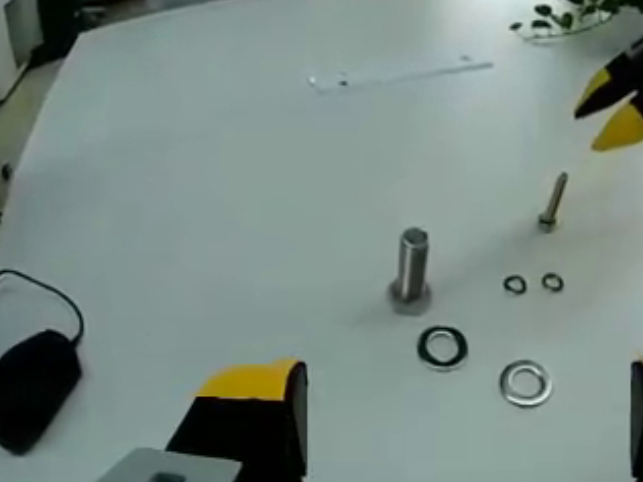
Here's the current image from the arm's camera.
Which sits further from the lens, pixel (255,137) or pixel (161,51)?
Pixel (161,51).
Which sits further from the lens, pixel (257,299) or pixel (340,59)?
Pixel (340,59).
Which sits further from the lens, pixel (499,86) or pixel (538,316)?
Pixel (499,86).
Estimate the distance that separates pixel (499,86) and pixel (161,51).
Around 596 mm.
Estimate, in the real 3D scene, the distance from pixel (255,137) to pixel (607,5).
Around 743 mm.
